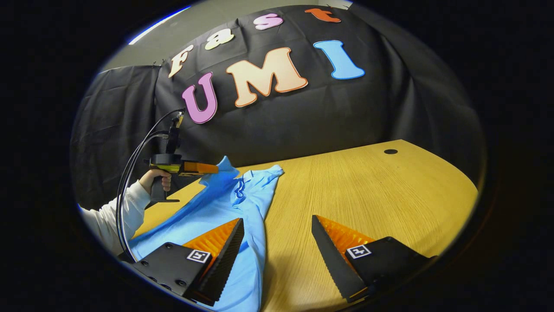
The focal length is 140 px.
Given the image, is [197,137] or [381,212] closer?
[381,212]

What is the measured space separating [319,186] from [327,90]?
458mm

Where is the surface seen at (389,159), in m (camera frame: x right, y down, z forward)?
(0.363, -0.001, 0.339)

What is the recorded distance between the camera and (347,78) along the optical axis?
448mm

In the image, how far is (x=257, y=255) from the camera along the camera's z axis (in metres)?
0.147

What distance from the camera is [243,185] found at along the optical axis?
0.446 metres

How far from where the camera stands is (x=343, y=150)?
1.888ft

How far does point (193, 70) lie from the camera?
58.5 cm

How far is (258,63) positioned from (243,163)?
618 millimetres

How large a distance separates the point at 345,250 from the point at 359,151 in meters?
0.528

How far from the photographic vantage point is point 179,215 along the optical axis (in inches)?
12.01

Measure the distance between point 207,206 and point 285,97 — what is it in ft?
1.879

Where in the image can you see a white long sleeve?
(113, 219)

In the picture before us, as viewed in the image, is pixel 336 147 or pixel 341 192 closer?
pixel 341 192

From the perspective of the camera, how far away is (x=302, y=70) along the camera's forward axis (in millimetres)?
491

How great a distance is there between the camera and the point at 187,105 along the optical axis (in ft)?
2.202

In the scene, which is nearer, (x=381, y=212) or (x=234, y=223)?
(x=234, y=223)

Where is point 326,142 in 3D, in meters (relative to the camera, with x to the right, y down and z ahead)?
(0.218, -0.087, 0.587)
